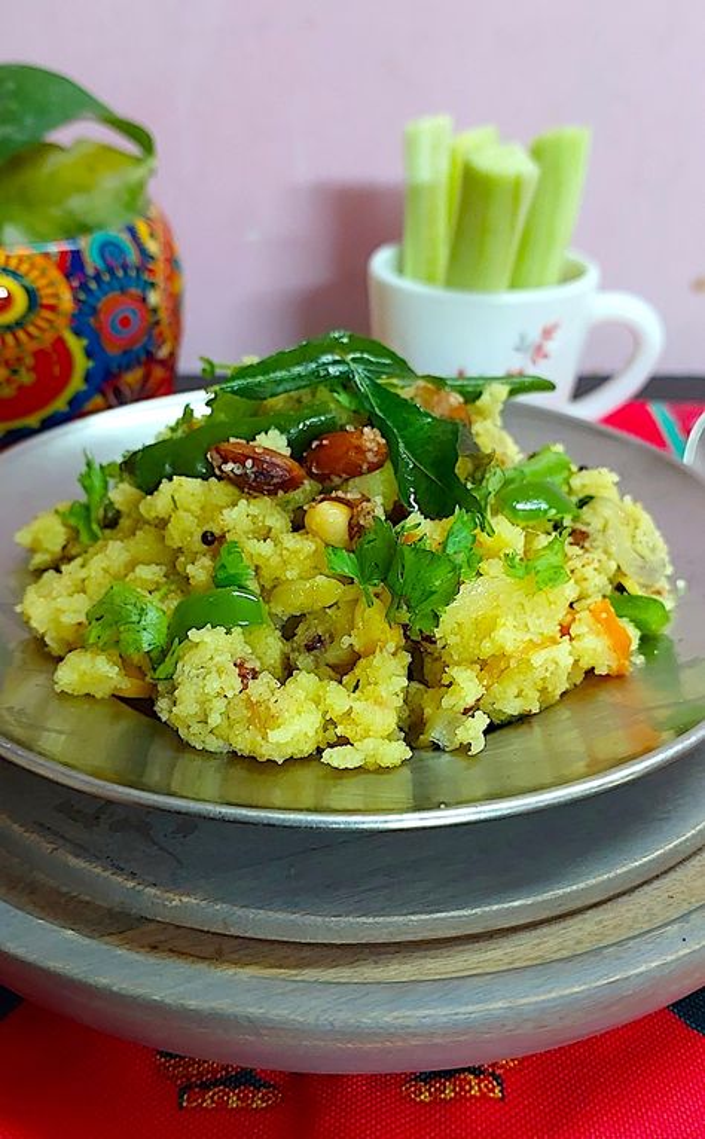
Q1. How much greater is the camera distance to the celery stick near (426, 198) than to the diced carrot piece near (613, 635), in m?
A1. 0.206 metres

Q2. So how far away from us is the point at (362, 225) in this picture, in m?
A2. 0.680 metres

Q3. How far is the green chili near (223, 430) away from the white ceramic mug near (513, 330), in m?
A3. 0.193 metres

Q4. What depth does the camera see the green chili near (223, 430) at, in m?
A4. 0.424 metres

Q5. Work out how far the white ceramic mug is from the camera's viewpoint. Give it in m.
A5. 0.591 metres

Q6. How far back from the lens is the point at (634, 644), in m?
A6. 0.402 metres

